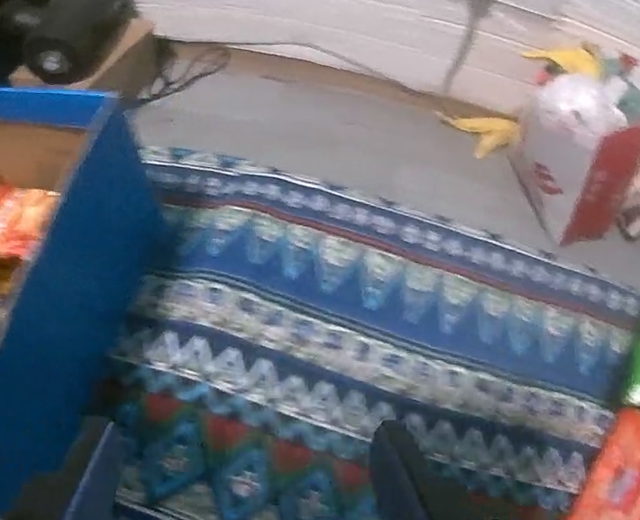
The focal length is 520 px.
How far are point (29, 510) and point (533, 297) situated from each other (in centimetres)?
29.4

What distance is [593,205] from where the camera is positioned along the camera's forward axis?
68.9cm

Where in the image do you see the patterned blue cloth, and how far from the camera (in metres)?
[351, 346], 0.286 metres

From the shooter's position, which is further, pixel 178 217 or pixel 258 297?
pixel 178 217

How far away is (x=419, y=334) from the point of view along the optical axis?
0.294 meters

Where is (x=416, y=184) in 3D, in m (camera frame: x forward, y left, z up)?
(0.830, -0.158, 0.122)

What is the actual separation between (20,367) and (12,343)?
14mm

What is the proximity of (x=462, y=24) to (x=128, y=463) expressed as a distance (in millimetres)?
781

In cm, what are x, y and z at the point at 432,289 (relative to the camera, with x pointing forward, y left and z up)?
(30.2, -6.7, -1.7)

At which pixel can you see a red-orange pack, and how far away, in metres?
[633, 498], 0.229 metres

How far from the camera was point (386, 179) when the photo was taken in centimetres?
83.2

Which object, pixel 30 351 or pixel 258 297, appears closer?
pixel 30 351

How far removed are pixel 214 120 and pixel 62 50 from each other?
0.290 meters

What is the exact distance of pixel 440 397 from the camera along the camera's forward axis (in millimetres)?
280

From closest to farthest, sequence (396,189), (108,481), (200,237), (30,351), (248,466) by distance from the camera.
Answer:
(108,481)
(30,351)
(248,466)
(200,237)
(396,189)

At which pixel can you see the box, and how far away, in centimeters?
(65, 296), 20.6 centimeters

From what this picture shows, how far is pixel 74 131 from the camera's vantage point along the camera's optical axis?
0.247 meters

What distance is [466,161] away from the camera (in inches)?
33.81

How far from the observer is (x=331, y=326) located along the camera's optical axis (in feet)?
0.946

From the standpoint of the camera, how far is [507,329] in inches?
11.71
